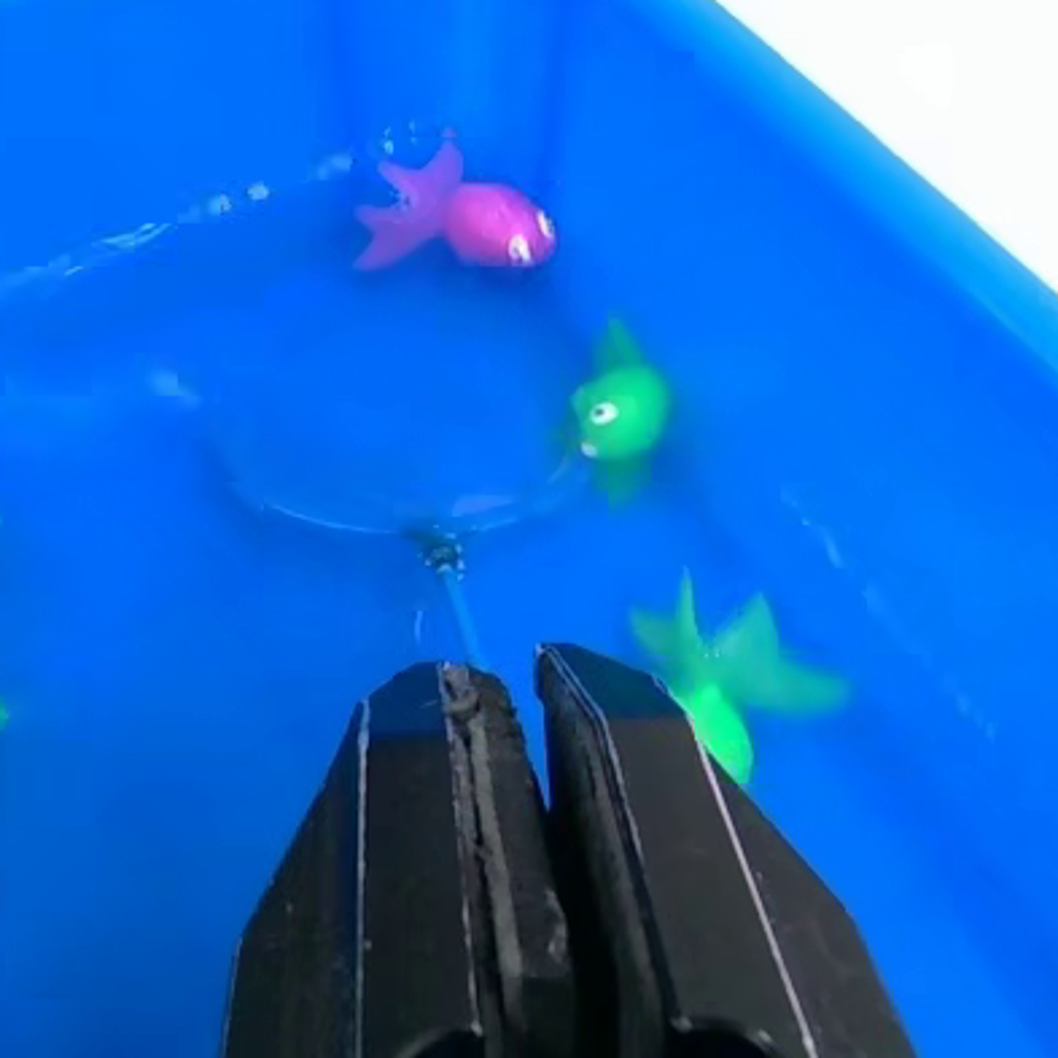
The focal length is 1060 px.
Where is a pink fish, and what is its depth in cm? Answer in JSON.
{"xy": [464, 216], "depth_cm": 19.8}
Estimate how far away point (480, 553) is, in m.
0.170
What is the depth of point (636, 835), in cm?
6.4
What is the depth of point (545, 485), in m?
0.177
